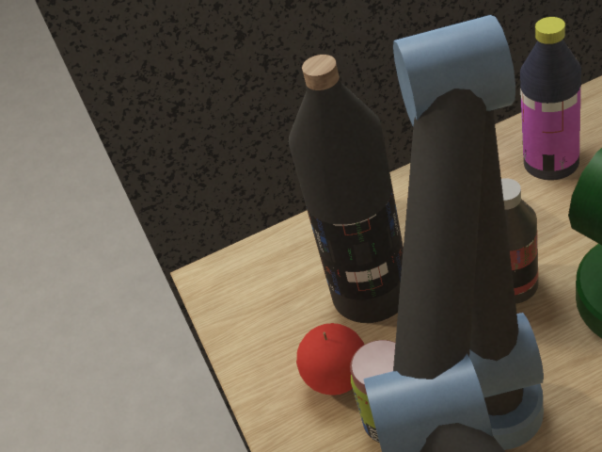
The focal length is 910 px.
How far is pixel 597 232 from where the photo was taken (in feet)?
2.730

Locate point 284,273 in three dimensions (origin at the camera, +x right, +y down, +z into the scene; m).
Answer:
(-0.019, 0.055, 1.055)

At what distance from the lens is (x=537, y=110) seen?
100.4 cm

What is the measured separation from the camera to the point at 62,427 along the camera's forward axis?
2073 mm

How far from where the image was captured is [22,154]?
9.276ft

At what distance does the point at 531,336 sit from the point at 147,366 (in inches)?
58.83

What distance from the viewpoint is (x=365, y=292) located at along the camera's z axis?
3.093 feet

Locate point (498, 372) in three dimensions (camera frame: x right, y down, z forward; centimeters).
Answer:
(16.9, 12.5, 77.8)

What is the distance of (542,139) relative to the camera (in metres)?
1.031

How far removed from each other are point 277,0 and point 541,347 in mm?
538

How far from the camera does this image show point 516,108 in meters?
1.434

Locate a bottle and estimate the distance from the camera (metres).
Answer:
(348, 195), 0.844 metres

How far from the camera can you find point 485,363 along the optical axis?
0.778m

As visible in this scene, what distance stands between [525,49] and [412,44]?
0.797 m

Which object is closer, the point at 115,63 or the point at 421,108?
the point at 421,108

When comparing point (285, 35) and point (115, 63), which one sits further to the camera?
point (285, 35)

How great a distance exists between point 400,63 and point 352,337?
13.52 inches

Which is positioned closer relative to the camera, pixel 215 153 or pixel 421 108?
pixel 421 108
